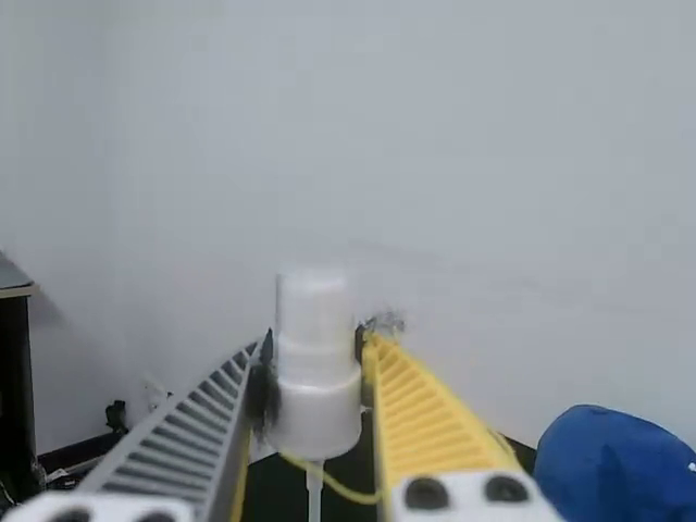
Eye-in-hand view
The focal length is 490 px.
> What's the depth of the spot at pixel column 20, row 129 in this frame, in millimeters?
1348 millimeters
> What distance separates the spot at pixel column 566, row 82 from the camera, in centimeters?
55.8 centimeters
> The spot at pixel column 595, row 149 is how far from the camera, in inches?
21.6 inches
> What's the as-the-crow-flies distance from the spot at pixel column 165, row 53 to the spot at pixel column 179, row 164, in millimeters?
230 millimeters
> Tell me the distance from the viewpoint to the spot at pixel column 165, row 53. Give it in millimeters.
1045 millimeters
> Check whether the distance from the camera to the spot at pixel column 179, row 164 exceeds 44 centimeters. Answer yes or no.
yes
